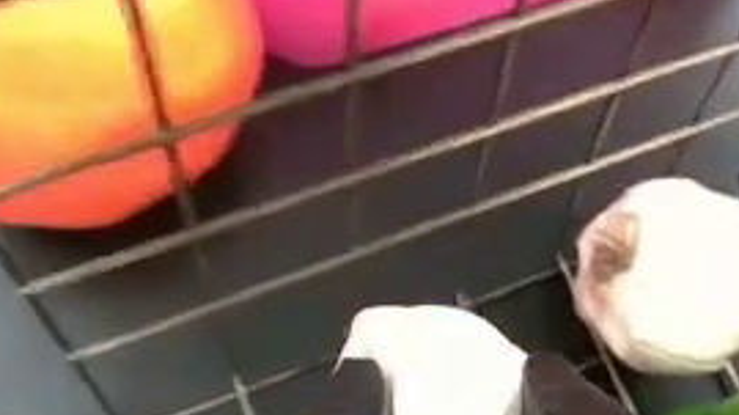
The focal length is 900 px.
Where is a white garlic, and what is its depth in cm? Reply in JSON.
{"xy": [682, 298], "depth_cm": 19.0}
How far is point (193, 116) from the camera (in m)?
0.175
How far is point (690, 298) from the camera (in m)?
0.190
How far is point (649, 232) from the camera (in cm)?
19.3
